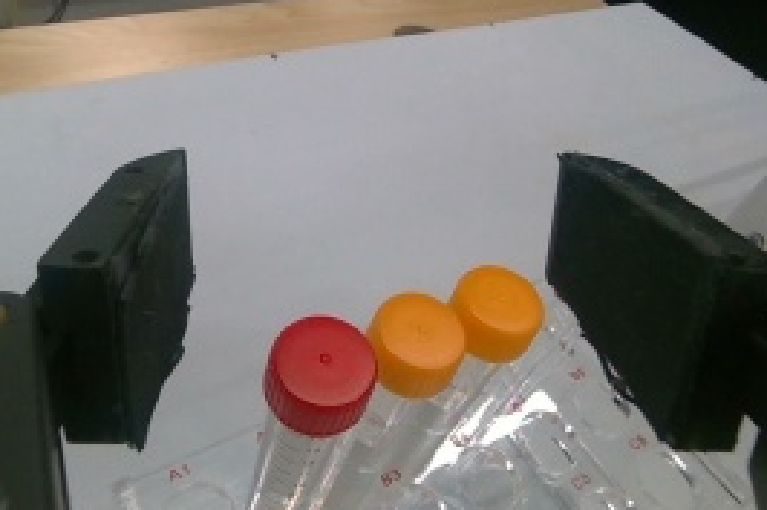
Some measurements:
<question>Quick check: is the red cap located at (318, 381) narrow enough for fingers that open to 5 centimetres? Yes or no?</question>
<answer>Yes.</answer>
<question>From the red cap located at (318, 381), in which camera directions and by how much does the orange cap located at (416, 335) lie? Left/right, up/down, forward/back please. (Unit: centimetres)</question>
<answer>2.1 to the right, 0.4 up, 1.9 forward</answer>
